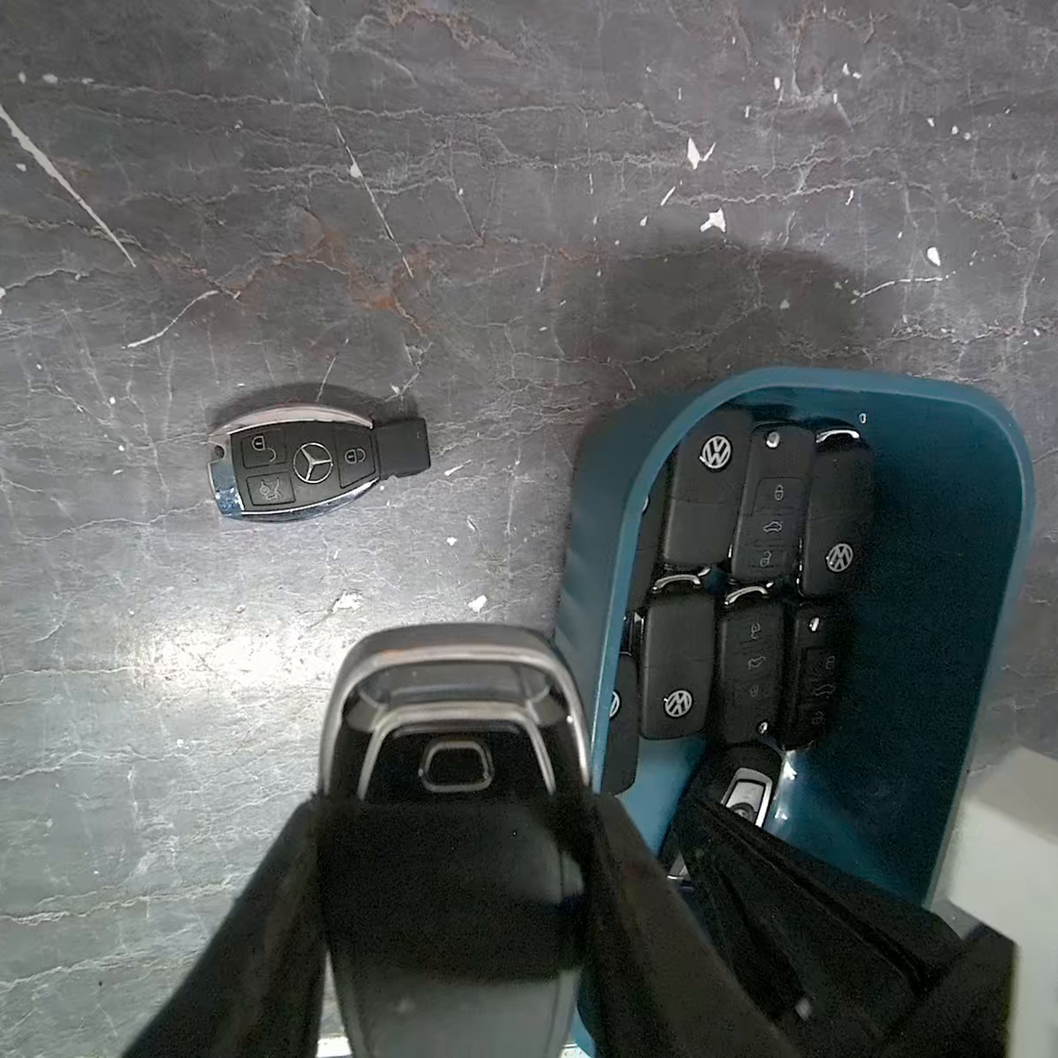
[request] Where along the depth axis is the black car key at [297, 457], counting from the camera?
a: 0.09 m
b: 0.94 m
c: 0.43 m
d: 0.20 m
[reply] d: 0.20 m
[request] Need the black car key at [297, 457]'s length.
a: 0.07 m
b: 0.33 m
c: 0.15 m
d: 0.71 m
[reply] a: 0.07 m
